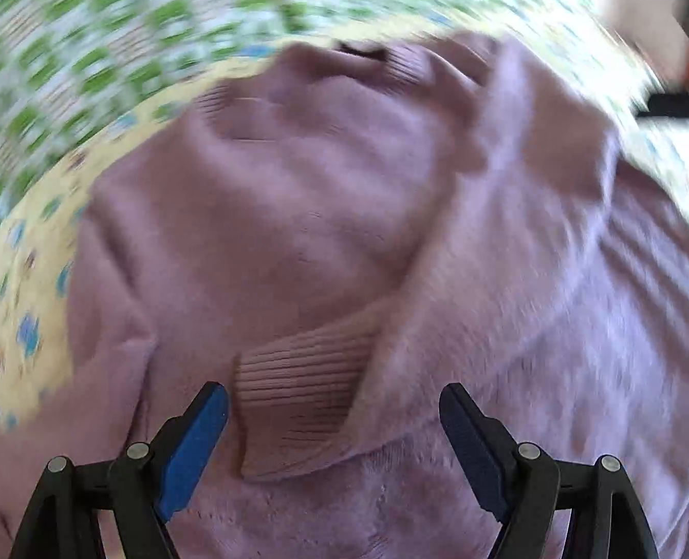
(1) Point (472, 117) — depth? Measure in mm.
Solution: The depth of point (472, 117) is 187 millimeters.
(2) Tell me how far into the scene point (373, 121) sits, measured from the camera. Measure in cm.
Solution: The range from the camera to point (373, 121) is 18.2 centimeters.
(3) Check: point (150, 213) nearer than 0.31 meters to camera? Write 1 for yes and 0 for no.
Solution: 1
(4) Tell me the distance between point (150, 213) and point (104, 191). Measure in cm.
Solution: From point (150, 213) to point (104, 191) it is 4.0 centimeters.
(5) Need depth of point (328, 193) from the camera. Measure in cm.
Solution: The z-distance from the camera to point (328, 193) is 15.9 centimeters.
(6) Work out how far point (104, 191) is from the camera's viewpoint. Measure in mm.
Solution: The camera sees point (104, 191) at a depth of 145 millimeters.
